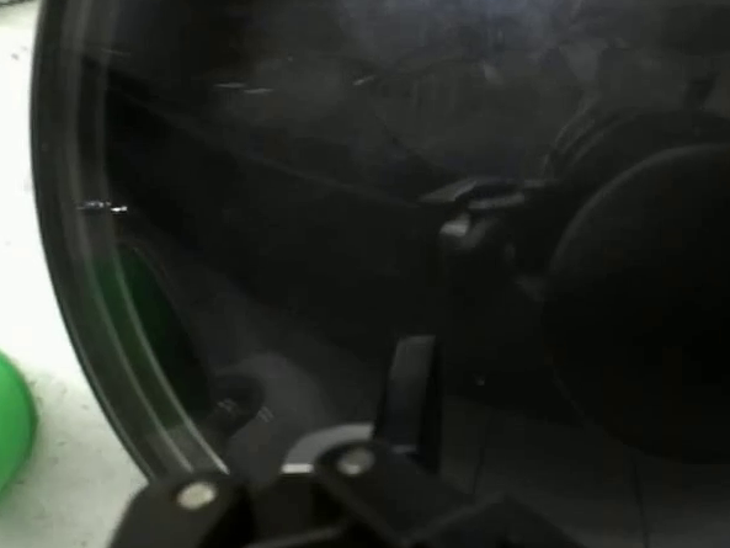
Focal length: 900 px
1. Depth to pixel (467, 541), please.
91mm
2. Depth to pixel (188, 499), please.
110mm
3. Depth to pixel (365, 468), please.
111mm
4. Depth to pixel (78, 126), please.
217mm
5. Depth to pixel (42, 388), please.
308mm
